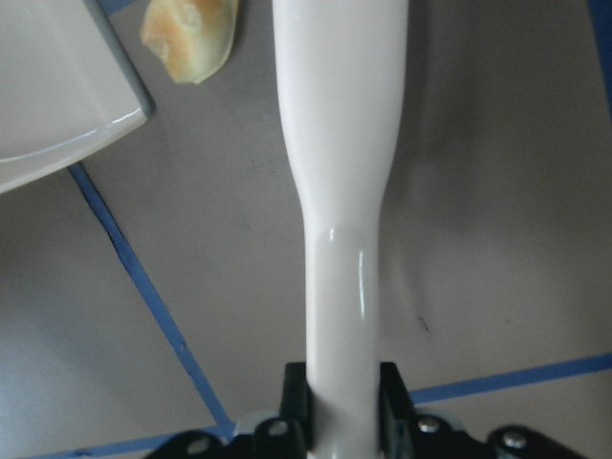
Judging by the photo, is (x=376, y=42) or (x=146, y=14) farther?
(x=146, y=14)

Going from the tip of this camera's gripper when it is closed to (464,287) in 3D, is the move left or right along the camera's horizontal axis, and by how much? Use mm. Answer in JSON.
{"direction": "right", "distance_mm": 63}

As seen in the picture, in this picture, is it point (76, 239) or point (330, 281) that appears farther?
point (76, 239)

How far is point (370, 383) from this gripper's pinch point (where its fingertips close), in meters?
0.026

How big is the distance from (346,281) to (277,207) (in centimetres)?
8.6

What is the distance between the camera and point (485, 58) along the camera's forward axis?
0.174 meters

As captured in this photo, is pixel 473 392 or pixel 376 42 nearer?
pixel 376 42

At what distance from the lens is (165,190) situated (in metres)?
0.221

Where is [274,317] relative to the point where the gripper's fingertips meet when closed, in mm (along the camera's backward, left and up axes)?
(-81, 31, 10)

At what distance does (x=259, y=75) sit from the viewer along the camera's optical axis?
191 millimetres

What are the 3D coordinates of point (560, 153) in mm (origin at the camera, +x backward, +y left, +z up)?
(-183, -104, 30)

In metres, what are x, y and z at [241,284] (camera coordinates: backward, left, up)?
(-0.236, 0.037, -0.031)

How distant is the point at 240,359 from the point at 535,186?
0.587ft

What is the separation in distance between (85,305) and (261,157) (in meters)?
0.146

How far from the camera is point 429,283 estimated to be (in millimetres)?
217

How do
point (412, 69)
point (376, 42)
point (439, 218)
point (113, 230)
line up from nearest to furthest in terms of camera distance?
point (376, 42) → point (412, 69) → point (439, 218) → point (113, 230)

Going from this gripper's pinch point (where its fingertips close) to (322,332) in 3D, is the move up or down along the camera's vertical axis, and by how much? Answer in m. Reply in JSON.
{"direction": "up", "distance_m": 0.027}

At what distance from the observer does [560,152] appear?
0.183 meters

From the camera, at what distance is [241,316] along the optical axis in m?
0.244

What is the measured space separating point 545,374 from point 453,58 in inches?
6.43

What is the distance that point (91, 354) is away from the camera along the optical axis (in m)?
0.275

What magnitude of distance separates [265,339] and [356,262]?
127 mm

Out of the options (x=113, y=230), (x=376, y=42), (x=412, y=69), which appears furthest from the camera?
(x=113, y=230)

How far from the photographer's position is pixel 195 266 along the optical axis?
0.236 m

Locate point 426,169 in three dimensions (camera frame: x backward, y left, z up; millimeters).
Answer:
(-195, -51, 25)

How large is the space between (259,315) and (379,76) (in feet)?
0.493

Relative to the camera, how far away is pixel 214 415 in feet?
0.905
